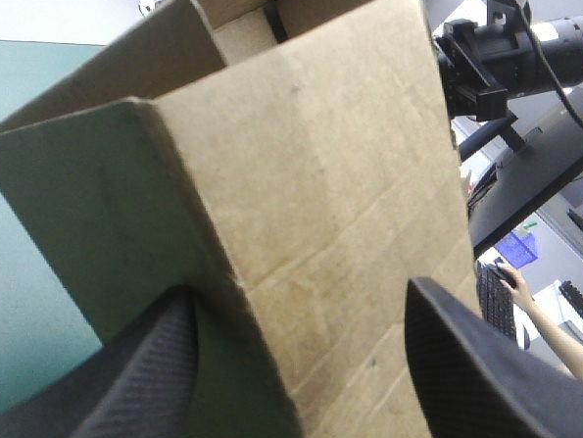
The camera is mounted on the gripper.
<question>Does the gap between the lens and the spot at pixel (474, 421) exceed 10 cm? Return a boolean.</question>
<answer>False</answer>
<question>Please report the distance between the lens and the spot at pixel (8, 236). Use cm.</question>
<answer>36.5</answer>
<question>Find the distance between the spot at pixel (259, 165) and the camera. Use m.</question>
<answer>0.111</answer>
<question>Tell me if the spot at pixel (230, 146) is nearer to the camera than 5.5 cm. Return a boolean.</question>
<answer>False</answer>
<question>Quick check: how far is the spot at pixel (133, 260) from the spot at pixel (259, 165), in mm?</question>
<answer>48</answer>
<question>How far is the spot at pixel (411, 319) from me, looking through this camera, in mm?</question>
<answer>114</answer>
